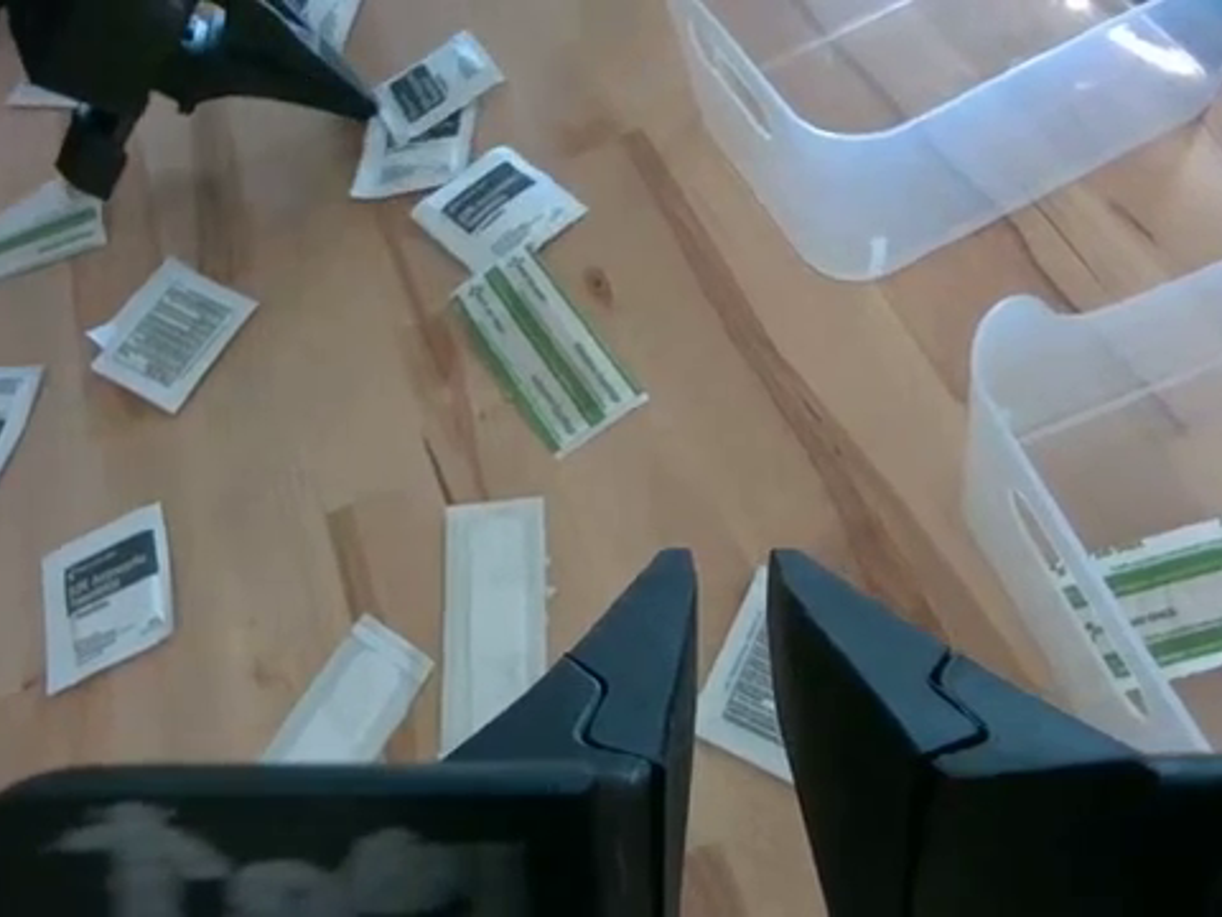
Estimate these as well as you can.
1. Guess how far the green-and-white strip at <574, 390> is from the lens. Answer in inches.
12.0 inches.
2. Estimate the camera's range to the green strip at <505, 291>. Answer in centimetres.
33.0 centimetres.
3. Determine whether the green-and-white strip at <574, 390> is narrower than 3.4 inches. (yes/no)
Yes.
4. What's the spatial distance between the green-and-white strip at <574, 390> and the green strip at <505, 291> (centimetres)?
5.7 centimetres.
